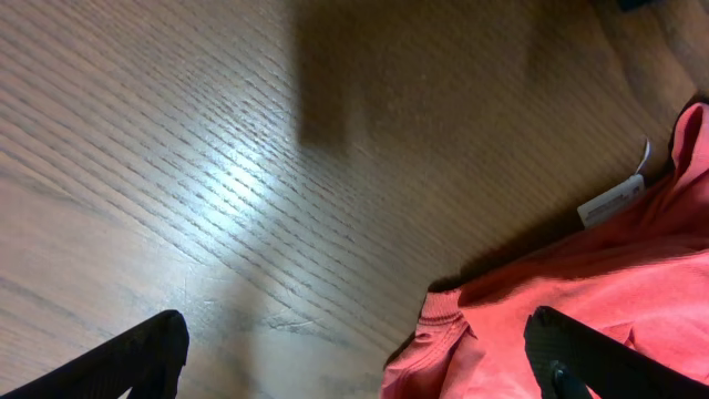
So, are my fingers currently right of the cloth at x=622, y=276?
No
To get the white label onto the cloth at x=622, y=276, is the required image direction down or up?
Down
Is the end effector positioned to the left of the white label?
Yes
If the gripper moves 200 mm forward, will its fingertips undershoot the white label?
No
